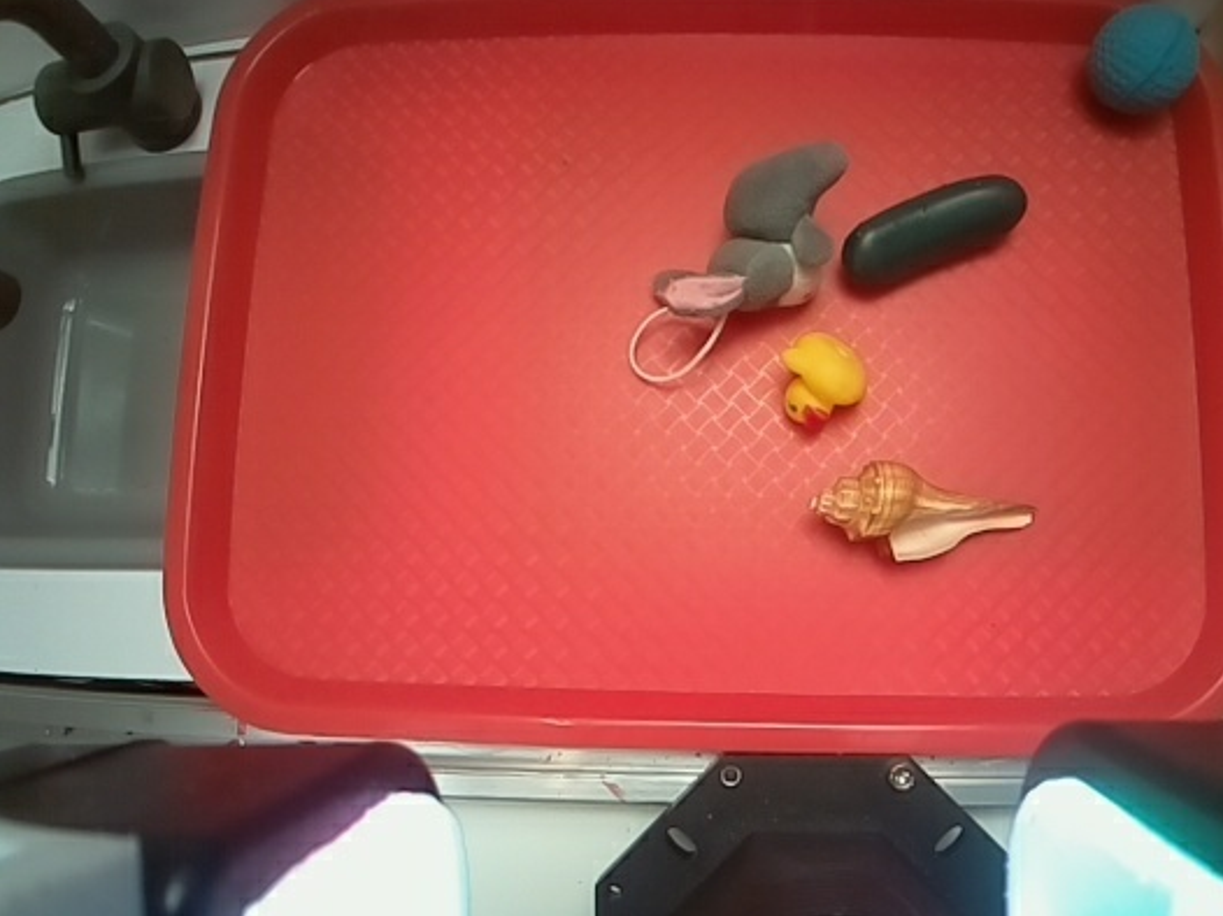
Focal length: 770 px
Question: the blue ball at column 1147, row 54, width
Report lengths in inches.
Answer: 1.7 in

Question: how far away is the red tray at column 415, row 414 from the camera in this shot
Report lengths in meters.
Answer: 0.328 m

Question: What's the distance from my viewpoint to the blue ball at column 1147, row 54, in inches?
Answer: 11.3 in

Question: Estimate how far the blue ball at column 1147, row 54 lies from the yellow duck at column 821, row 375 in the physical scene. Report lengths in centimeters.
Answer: 18.4 cm

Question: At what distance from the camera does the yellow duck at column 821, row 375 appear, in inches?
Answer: 11.7 in

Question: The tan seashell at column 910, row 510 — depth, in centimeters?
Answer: 28.9 cm

